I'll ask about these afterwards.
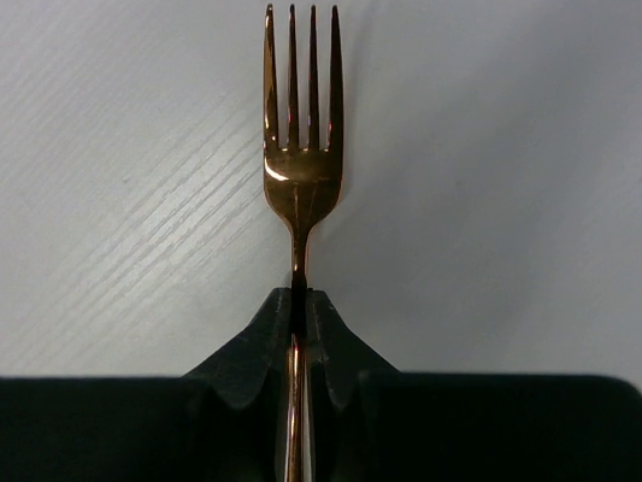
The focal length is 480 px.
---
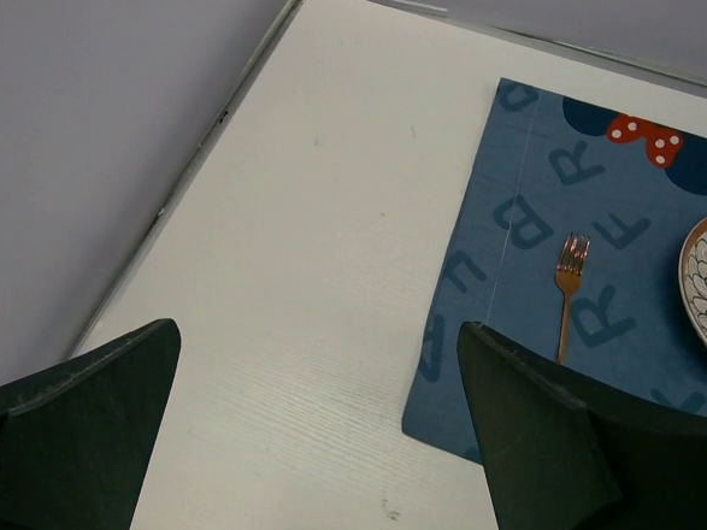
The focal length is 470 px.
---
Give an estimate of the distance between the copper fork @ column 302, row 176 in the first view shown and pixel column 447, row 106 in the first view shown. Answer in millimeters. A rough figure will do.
Pixel column 447, row 106 in the first view shown lies at a distance from the copper fork @ column 302, row 176 in the first view shown of about 48 millimeters.
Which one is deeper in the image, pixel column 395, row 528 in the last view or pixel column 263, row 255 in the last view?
Between pixel column 263, row 255 in the last view and pixel column 395, row 528 in the last view, the greater distance from the camera belongs to pixel column 263, row 255 in the last view.
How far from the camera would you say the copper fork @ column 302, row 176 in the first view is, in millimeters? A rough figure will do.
The copper fork @ column 302, row 176 in the first view is at a depth of 136 millimeters.
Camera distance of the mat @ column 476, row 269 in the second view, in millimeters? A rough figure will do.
In camera coordinates, the mat @ column 476, row 269 in the second view has a depth of 450 millimeters.
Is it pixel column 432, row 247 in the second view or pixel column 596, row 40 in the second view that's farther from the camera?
When pixel column 432, row 247 in the second view and pixel column 596, row 40 in the second view are compared by camera distance, the farther is pixel column 596, row 40 in the second view.
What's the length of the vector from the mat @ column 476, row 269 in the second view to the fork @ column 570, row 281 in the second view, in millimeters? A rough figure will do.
The distance separating the mat @ column 476, row 269 in the second view and the fork @ column 570, row 281 in the second view is roughly 90 millimeters.
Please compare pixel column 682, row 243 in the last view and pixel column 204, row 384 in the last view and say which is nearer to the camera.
Of pixel column 682, row 243 in the last view and pixel column 204, row 384 in the last view, the shallower in depth is pixel column 204, row 384 in the last view.
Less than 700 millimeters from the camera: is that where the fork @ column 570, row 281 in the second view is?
yep
